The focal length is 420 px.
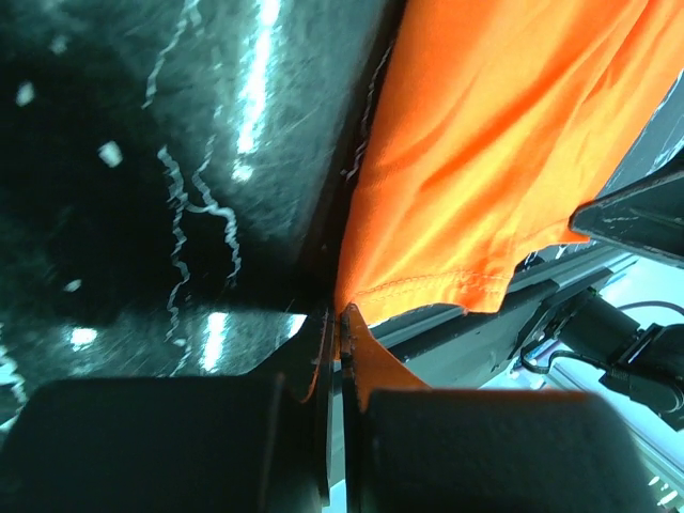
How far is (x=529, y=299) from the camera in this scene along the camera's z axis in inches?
13.38

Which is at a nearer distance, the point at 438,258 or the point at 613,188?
the point at 438,258

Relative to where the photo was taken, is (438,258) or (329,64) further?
(438,258)

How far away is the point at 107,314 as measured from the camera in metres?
0.096

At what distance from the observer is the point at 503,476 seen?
29 mm

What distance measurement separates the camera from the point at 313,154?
0.106 meters

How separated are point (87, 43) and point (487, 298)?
0.201 metres

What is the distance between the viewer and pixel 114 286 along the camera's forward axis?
9.3cm

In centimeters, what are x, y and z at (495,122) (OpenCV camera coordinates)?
(5.4, -4.9, 14.8)

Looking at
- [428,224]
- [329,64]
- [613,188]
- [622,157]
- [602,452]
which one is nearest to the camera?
[602,452]

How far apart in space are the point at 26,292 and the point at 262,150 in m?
0.056

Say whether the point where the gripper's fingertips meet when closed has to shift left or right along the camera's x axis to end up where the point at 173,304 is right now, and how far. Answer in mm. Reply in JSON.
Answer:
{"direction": "left", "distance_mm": 42}

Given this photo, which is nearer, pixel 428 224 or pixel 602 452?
pixel 602 452

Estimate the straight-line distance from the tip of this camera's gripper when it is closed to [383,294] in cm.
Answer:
2.6

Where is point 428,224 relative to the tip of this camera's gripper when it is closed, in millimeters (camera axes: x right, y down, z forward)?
(33, -32, 6)

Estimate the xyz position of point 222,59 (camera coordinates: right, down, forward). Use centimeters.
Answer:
(-2.3, -3.8, 7.8)

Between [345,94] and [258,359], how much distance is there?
0.092 meters

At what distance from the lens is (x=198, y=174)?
0.089m

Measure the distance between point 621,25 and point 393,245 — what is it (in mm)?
125

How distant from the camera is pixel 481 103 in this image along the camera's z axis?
0.135 metres

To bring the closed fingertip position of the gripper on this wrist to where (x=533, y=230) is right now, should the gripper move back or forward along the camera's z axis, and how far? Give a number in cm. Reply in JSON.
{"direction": "forward", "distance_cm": 8.6}

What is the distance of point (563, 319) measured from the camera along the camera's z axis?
16.64 inches

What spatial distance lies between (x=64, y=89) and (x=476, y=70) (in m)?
0.102

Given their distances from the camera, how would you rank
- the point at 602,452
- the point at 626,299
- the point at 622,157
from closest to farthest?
1. the point at 602,452
2. the point at 622,157
3. the point at 626,299

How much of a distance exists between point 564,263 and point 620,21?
24.3cm

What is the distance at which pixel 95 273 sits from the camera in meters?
0.088

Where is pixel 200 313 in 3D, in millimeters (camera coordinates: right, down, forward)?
(-39, 15, 115)
